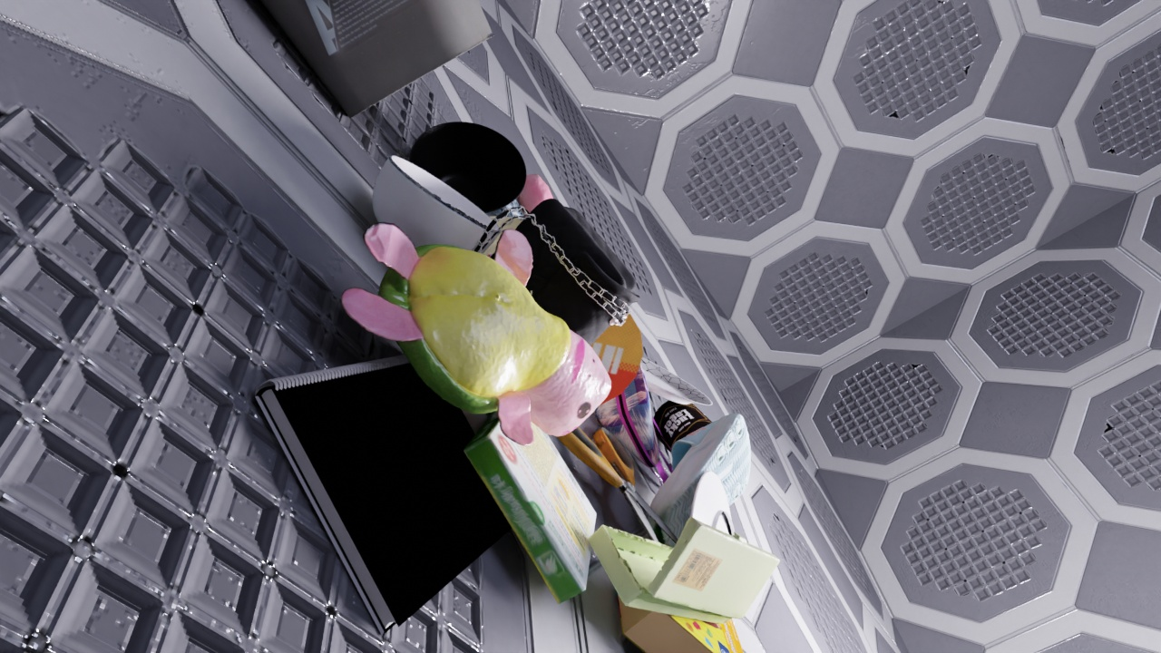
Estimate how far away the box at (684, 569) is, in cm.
70.7
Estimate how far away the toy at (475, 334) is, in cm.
61.3
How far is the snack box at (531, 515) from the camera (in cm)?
66.5
